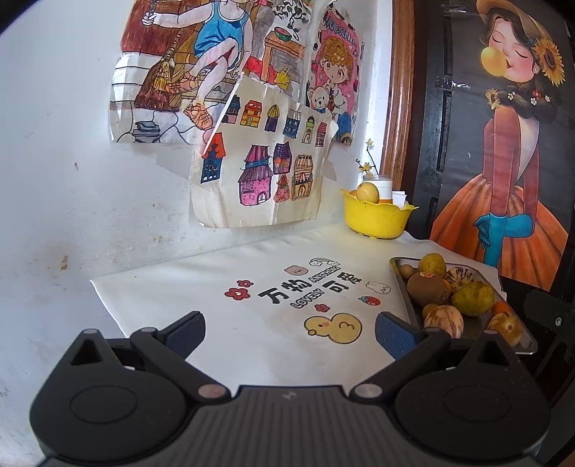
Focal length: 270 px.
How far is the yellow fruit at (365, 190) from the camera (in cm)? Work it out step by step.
Real size ≈ 5.7 cm
Edge pixels: (356, 189), (379, 194)
Apparent size = √((379 − 356)² + (194 − 189)²) = 24 px
Distance from the camera = focal length × real size / apparent size = 270 × 5.7 / 24 = 64.1 cm
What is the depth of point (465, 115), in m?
0.73
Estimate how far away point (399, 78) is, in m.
0.65
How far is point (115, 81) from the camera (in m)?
0.23
